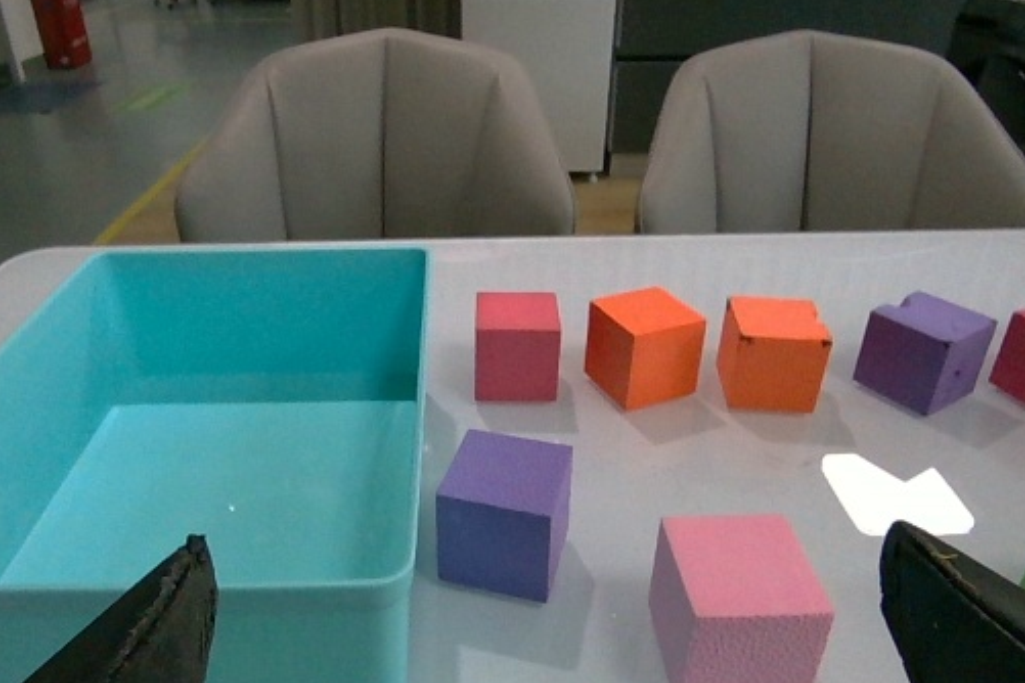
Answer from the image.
I'd like to know the width of the mid-table blue block @ (x=923, y=346). Roughly is fine. About 8 centimetres.
I'm trying to tell which is farther from the camera, the mid-table blue block @ (x=923, y=346) or the squeezed blue block @ (x=504, y=491). Farther: the mid-table blue block
